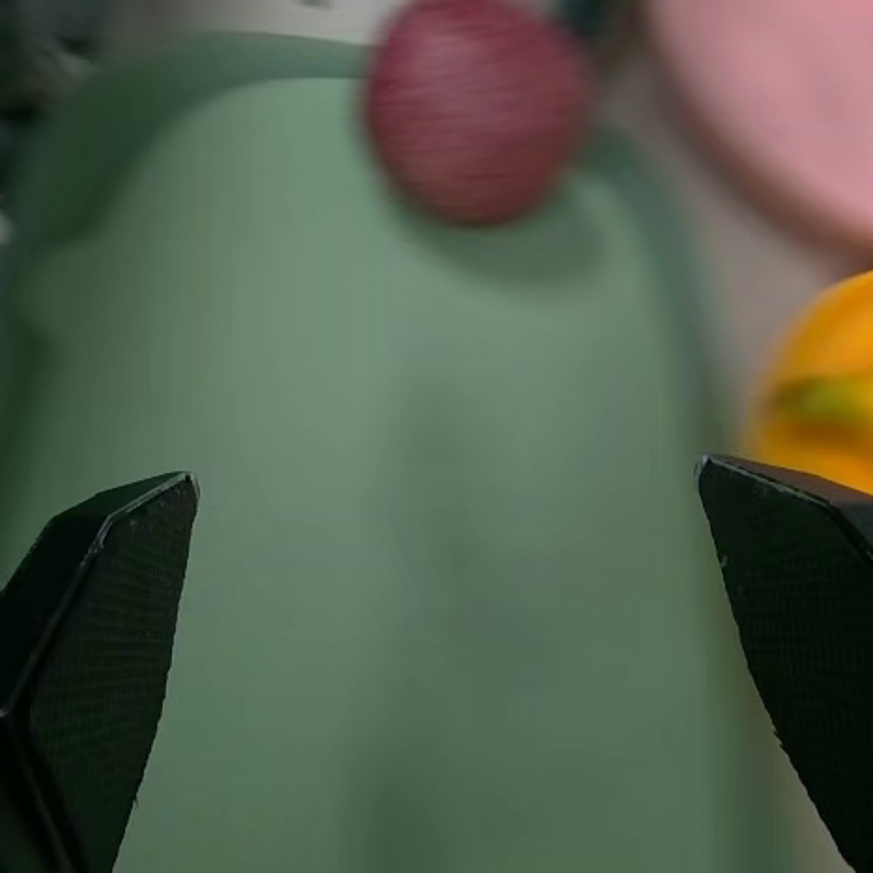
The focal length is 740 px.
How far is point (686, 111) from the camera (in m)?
0.263
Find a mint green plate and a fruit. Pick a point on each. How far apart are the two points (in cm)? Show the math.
Mint green plate: at (415, 486), depth ≈ 18.7 cm
Fruit: at (477, 94), depth ≈ 18.3 cm
Difference in the image plane ≈ 9.9 cm
Depth difference = 18.7 - 18.3 = 0.4 cm
Straight-line distance = sqrt(difference in the image plane^2 + depth difference^2) = sqrt(9.9^2 + 0.4^2) = 9.9 cm
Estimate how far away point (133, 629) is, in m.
0.078
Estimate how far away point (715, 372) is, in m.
0.218
